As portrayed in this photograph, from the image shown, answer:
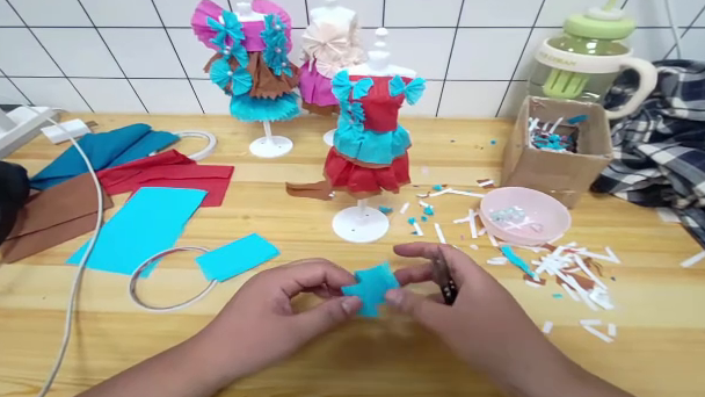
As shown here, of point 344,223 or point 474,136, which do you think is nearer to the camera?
point 344,223

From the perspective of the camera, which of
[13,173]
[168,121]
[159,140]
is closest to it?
[13,173]

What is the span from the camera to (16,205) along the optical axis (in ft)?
1.307

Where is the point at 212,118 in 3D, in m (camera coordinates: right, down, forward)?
(-0.239, -0.179, 0.600)

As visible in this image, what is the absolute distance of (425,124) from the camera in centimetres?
58.9

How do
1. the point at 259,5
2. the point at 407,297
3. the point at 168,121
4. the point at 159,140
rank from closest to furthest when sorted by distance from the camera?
the point at 407,297 → the point at 259,5 → the point at 159,140 → the point at 168,121

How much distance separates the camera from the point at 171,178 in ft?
1.519

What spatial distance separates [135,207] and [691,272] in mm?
595

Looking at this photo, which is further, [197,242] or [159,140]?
[159,140]

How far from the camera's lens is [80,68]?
542 millimetres

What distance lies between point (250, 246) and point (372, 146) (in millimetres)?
206

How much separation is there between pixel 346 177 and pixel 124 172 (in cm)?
33.6

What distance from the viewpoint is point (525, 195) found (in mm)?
408

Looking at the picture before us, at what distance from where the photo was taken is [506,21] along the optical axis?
443 millimetres

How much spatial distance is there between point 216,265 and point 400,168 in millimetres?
220

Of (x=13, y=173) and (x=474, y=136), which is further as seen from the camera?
(x=474, y=136)

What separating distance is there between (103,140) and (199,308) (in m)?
0.383

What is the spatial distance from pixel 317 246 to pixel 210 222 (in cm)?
13.1

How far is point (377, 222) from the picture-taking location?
0.410 metres

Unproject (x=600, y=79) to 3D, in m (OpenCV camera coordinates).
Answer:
(0.314, -0.199, 0.438)

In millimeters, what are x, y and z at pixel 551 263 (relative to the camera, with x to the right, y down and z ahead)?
(197, 84, 369)

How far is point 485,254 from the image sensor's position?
1.254ft

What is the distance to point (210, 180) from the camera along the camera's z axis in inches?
18.34
